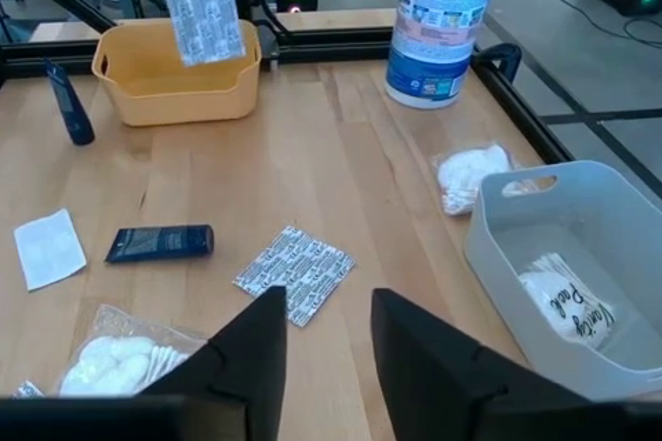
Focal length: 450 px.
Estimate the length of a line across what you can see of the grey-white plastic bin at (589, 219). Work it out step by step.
True span ≈ 16.9 cm
Edges: (528, 357), (661, 213)
Span in the image = √((661 - 528)² + (357 - 213)²) = 196 px
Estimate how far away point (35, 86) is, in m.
0.65
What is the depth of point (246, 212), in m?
0.48
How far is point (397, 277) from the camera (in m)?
0.43
